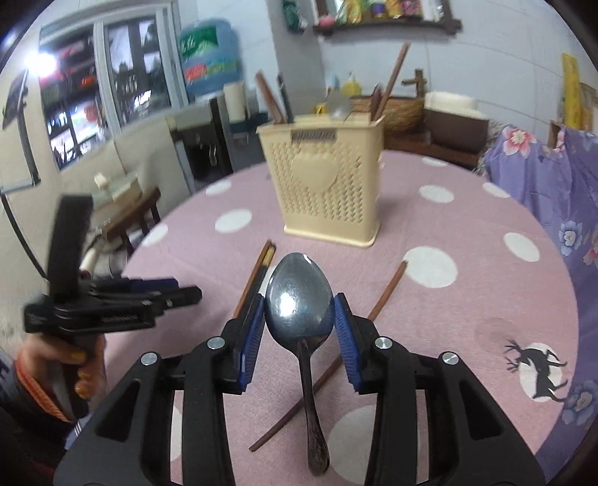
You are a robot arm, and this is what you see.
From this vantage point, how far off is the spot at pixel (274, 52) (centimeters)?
About 74.9 cm from the camera.
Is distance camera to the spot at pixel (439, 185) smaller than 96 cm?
Yes
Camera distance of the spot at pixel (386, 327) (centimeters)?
Around 19.6 cm.
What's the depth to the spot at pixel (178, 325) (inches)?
About 9.1 in from the camera.
